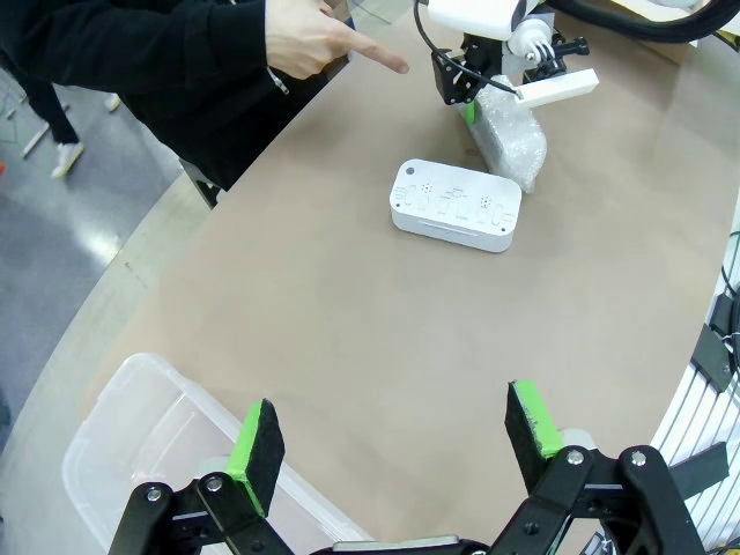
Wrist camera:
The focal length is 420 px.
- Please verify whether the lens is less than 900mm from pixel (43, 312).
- no
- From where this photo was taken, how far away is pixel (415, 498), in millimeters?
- about 382mm
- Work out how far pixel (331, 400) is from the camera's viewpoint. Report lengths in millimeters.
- about 427mm
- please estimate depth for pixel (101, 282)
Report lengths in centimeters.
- about 156.2cm
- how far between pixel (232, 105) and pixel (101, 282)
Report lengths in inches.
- about 55.2in
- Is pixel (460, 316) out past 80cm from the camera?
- no
